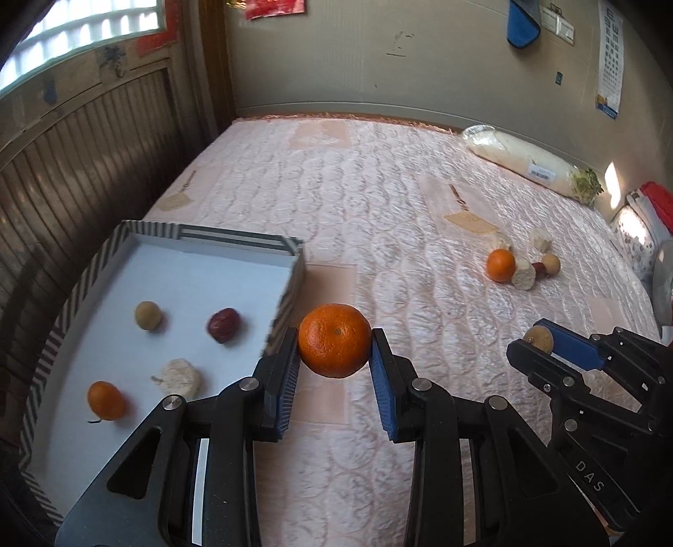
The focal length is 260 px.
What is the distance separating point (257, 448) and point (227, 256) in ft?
0.554

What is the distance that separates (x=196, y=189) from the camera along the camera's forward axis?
32.1 centimetres

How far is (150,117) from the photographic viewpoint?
35.9 cm

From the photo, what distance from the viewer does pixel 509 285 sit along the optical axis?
0.222 metres

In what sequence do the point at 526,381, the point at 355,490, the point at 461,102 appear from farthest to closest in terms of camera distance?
1. the point at 461,102
2. the point at 526,381
3. the point at 355,490

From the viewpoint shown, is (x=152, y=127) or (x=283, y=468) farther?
(x=152, y=127)

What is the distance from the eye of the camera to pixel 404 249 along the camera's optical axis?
24.8 centimetres

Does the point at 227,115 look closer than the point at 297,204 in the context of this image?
No

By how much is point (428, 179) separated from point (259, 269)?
26.6cm

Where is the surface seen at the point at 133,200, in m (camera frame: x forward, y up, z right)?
(0.373, 0.143, -0.381)

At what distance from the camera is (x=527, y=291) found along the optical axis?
0.217m

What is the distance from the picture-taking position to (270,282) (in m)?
0.217

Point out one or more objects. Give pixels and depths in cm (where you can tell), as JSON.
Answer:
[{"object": "striped box", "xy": [297, 269], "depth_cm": 19.3}, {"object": "slatted wooden panel", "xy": [84, 177]}, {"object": "pale rough chunk", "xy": [178, 376], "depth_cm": 14.6}, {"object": "longan", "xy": [148, 314], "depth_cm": 17.2}, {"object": "mattress", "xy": [379, 201], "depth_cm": 29.4}, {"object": "dark red jujube", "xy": [225, 325], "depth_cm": 17.3}]

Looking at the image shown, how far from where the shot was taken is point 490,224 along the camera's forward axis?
0.281m

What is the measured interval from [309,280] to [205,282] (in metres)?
0.097

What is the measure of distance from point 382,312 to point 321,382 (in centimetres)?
7.4

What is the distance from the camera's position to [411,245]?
0.818ft

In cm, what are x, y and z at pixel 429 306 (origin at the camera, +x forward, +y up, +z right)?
(20.5, -2.6, 8.1)
